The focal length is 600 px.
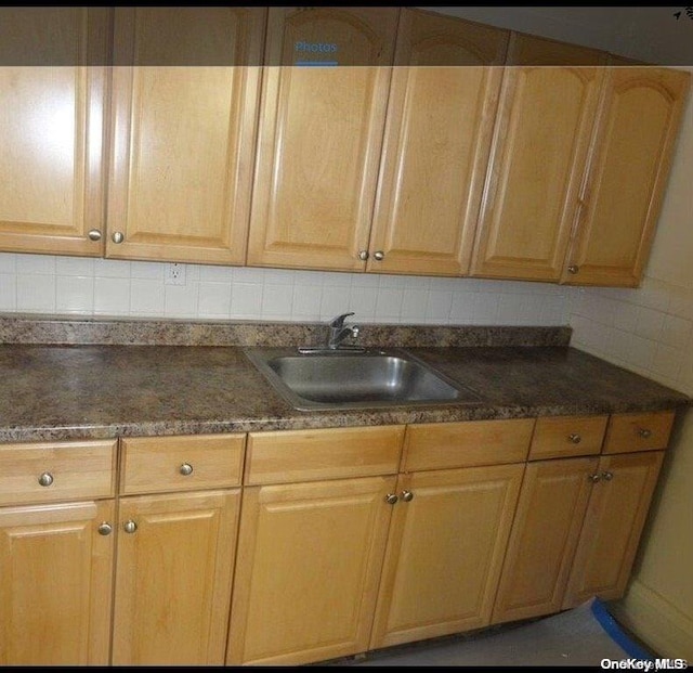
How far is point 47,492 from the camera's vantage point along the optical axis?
52.9 inches

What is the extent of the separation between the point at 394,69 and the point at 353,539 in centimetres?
133

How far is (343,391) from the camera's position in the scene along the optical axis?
209 cm

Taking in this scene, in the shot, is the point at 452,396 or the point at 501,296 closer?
the point at 452,396

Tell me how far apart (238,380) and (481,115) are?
1.08 metres

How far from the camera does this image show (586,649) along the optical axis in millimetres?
2043

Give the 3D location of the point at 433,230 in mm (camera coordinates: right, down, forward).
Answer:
(274, -333, 1869)

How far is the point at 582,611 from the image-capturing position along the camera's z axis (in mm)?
2158

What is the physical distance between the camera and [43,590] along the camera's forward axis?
4.60 ft

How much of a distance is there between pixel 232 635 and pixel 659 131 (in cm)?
210

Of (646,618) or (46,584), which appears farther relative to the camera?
(646,618)

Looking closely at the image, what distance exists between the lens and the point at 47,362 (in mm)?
1667

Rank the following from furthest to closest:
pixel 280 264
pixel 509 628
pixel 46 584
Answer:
pixel 509 628, pixel 280 264, pixel 46 584

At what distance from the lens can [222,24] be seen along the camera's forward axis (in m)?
1.51

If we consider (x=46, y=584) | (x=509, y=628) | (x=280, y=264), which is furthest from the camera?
(x=509, y=628)

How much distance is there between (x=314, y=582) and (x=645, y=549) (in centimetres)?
133

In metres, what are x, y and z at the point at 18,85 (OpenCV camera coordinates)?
(-0.78, -0.60, 1.41)

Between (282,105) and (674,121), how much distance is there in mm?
1381

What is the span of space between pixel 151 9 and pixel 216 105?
0.26 m

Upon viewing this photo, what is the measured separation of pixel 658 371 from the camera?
85.3 inches

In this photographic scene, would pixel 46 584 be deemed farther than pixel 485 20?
No

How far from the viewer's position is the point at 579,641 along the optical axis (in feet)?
6.81

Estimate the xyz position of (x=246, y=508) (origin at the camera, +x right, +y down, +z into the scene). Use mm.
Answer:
(-258, 444, 1534)
